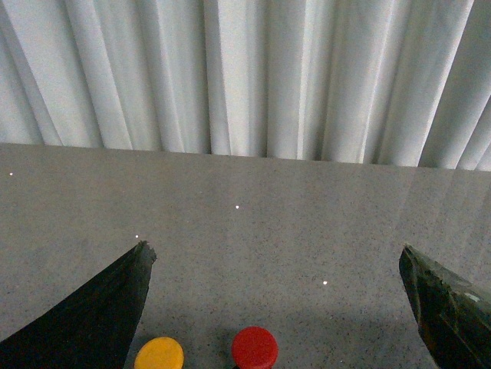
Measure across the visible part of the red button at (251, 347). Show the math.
Real size: about 3.7 cm
Edges: (232, 347), (278, 347)
Apparent size = 278 - 232 = 46 px
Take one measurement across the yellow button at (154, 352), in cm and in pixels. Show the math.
Real size: about 3.6 cm
Edges: (138, 352), (182, 352)
Apparent size = 182 - 138 = 44 px
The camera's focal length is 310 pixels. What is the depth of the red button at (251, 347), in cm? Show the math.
Distance from the camera = focal length * real size / apparent size = 310 * 3.7 / 46 = 24.9 cm
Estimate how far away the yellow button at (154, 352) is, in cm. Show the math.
Distance from the camera = focal length * real size / apparent size = 310 * 3.6 / 44 = 25.4 cm
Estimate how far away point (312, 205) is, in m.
0.557
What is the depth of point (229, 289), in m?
0.389
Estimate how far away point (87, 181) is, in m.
0.640
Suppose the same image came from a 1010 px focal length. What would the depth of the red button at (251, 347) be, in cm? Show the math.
Distance from the camera = focal length * real size / apparent size = 1010 * 3.7 / 46 = 81.2 cm
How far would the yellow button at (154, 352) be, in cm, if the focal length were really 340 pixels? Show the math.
Distance from the camera = focal length * real size / apparent size = 340 * 3.6 / 44 = 27.8 cm
